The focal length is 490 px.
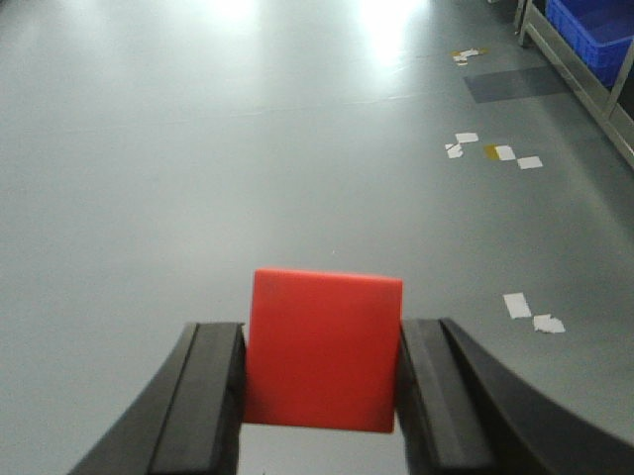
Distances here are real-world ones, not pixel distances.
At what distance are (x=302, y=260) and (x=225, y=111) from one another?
2.626 feet

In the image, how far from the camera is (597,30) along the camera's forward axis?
65.79 inches

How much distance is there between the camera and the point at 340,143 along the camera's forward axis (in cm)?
167.2

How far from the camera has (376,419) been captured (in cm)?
11.8

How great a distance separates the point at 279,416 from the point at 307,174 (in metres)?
1.480

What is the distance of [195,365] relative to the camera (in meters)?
0.103

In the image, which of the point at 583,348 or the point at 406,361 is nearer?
the point at 406,361

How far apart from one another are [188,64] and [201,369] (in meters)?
2.211

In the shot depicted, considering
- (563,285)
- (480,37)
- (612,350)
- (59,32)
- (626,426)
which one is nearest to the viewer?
(626,426)

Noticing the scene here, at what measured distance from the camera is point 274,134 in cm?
174.5

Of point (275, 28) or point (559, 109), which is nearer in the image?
point (559, 109)

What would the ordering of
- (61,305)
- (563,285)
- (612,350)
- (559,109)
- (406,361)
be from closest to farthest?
1. (406,361)
2. (612,350)
3. (563,285)
4. (61,305)
5. (559,109)

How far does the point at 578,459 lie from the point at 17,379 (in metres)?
1.412

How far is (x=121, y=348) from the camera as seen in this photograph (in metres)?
1.231

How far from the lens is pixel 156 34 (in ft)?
7.697

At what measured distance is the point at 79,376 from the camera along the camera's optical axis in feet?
3.904

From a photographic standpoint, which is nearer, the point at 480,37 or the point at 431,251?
the point at 431,251

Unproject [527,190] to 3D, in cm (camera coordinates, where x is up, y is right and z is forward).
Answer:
(9.1, 61.5, 144.6)

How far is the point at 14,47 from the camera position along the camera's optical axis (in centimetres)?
238.4

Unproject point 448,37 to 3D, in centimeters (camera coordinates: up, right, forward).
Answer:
(77.1, 54.2, 205.3)

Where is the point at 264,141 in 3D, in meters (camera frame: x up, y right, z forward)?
(0.284, -0.192, 1.722)

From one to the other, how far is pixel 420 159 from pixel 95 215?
3.445 ft

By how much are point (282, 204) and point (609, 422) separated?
98.4 cm
